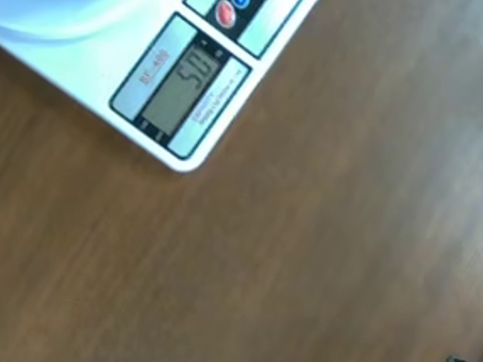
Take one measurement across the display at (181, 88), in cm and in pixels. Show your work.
Physical size: about 5.3 cm
Edge pixels: (154, 126), (208, 52)
Size in pixels = sqrt((208 - 154)^2 + (126 - 52)^2) = 92 px
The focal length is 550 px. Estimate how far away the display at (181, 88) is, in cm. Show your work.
Distance from the camera = focal length * physical size / size in pixels = 550 * 5.3 / 92 = 31.7 cm
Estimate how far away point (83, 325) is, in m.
0.32
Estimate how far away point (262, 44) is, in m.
0.32
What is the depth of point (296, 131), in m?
0.33
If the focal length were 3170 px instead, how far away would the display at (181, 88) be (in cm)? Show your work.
Distance from the camera = focal length * physical size / size in pixels = 3170 * 5.3 / 92 = 182.6 cm
